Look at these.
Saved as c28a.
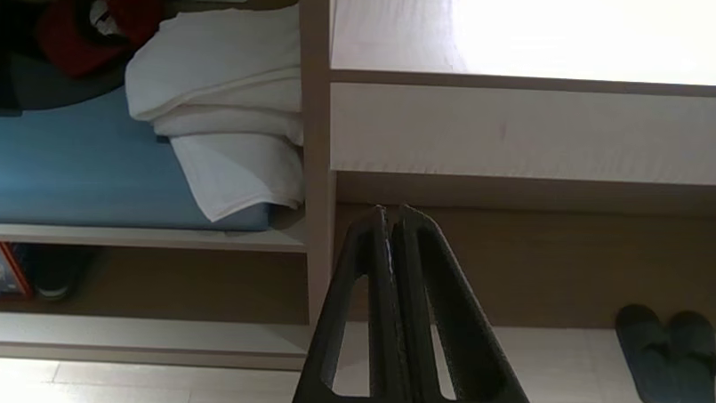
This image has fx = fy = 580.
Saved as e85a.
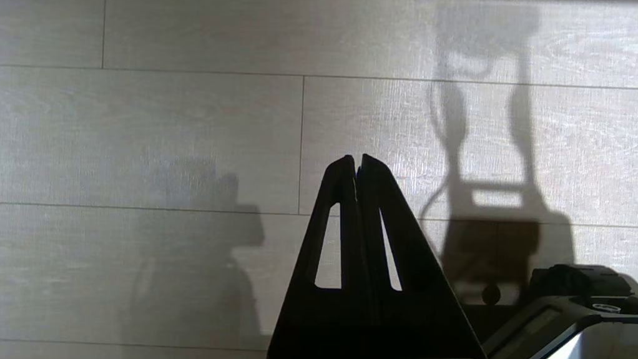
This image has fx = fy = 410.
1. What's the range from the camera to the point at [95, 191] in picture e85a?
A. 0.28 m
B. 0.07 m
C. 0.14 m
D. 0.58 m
D.
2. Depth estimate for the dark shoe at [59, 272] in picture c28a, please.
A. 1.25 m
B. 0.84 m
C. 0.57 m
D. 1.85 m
A.
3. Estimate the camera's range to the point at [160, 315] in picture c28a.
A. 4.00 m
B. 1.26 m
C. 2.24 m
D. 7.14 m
B.
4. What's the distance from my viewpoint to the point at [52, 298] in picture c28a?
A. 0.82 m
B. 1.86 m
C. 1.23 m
C.
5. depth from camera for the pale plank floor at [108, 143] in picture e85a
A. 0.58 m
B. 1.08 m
A.
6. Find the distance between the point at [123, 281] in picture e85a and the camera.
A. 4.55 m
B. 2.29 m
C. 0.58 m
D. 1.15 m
C.
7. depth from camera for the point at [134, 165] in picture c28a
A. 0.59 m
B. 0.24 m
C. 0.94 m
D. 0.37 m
C.
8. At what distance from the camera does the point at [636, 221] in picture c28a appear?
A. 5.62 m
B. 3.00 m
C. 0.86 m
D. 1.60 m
D.
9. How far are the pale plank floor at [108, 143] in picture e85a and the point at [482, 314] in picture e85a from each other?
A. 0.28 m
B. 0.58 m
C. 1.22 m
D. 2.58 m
B.
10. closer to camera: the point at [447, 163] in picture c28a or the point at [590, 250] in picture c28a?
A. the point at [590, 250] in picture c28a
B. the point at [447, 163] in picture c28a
B.
